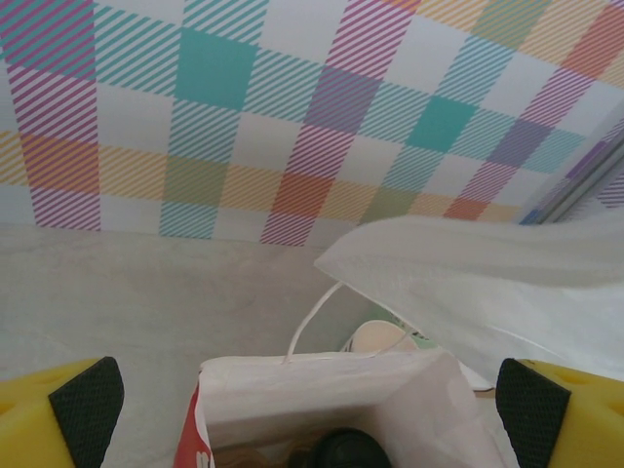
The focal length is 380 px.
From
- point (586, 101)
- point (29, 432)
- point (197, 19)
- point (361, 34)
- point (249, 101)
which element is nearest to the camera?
point (29, 432)

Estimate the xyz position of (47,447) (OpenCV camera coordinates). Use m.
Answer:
(-0.047, 0.038, 0.069)

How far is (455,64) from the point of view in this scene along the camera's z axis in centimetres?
53.0

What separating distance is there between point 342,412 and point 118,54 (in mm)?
476

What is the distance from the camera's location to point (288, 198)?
646 millimetres

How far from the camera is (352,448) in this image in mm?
376

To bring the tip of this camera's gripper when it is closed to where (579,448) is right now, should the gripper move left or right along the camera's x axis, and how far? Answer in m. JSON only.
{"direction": "right", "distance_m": 0.048}

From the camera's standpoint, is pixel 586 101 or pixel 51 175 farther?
pixel 586 101

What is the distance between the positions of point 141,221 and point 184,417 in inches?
12.26

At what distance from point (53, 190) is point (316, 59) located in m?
0.41

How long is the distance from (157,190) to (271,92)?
9.03 inches

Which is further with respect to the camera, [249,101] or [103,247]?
[103,247]

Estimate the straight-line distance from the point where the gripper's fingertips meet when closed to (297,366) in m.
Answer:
0.20

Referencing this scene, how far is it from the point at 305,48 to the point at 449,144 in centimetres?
30.1

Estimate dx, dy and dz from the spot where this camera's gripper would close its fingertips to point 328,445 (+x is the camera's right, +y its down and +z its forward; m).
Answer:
(0.020, 0.170, 0.279)

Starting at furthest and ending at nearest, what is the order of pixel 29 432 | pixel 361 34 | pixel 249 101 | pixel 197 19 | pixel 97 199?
pixel 97 199
pixel 249 101
pixel 361 34
pixel 197 19
pixel 29 432

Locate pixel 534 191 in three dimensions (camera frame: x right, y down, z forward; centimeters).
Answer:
(46.6, -8.9, 77.5)

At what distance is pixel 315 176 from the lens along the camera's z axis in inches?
24.62

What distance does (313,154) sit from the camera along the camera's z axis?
592 mm

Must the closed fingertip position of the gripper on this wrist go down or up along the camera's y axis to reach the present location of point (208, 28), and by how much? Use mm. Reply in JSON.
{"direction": "up", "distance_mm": 270}

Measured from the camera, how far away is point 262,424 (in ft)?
1.27

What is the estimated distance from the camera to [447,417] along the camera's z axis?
1.053ft

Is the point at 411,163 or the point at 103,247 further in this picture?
the point at 411,163

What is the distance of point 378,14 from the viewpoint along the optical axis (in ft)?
1.51

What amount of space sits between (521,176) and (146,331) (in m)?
0.71

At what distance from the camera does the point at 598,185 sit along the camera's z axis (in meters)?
0.74

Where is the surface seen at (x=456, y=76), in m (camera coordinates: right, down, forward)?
(0.215, -0.227, 0.544)
